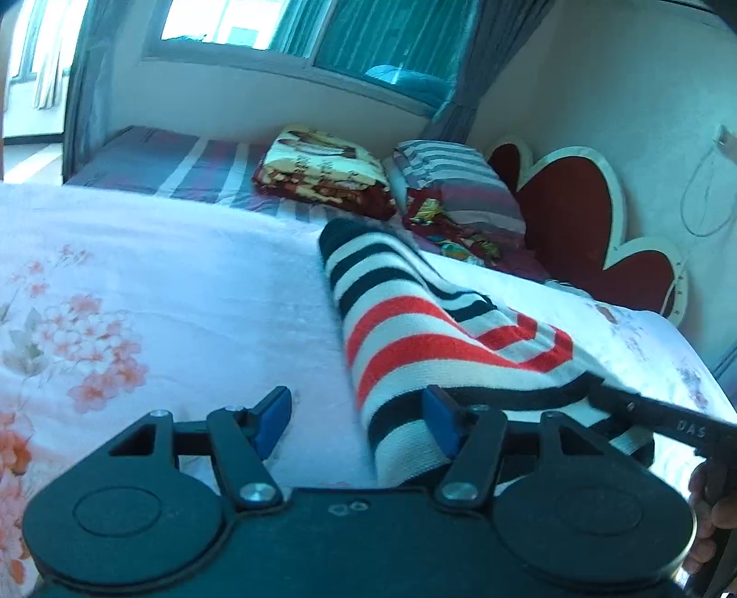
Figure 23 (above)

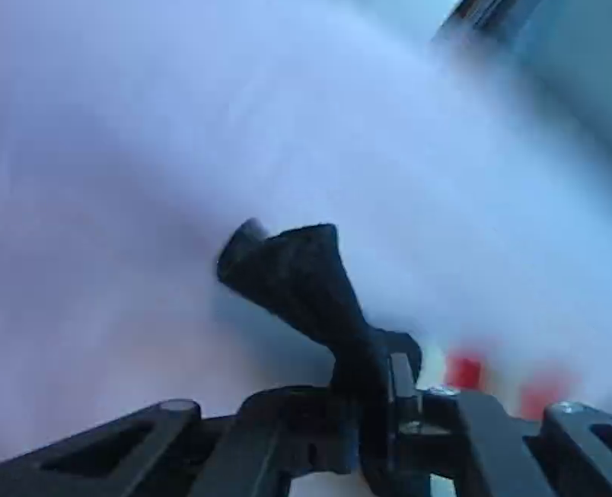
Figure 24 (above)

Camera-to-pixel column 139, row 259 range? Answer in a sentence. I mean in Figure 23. Judging by eye, pixel column 139, row 259 is 0.23 meters from the camera.
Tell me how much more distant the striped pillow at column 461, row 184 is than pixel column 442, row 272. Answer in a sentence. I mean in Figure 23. The front-to-back separation from pixel column 442, row 272 back to the striped pillow at column 461, row 184 is 0.81 meters.
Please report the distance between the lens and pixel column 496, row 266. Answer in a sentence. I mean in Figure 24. The photo places pixel column 496, row 266 at a depth of 0.26 meters.
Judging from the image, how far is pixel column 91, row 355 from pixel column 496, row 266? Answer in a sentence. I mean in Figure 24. Pixel column 91, row 355 and pixel column 496, row 266 sit about 0.19 meters from each other.
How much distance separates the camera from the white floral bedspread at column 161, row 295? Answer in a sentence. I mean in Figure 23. From where the picture was taken, the white floral bedspread at column 161, row 295 is about 0.21 meters away.
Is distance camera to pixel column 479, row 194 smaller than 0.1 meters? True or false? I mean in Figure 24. false
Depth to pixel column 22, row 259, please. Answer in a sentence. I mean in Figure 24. Pixel column 22, row 259 appears at a camera distance of 0.15 meters.
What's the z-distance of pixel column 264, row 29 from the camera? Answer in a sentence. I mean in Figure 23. The z-distance from the camera to pixel column 264, row 29 is 1.23 meters.
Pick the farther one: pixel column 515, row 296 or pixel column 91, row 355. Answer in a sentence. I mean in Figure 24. Checking pixel column 515, row 296 against pixel column 91, row 355, the farther from the camera turns out to be pixel column 515, row 296.
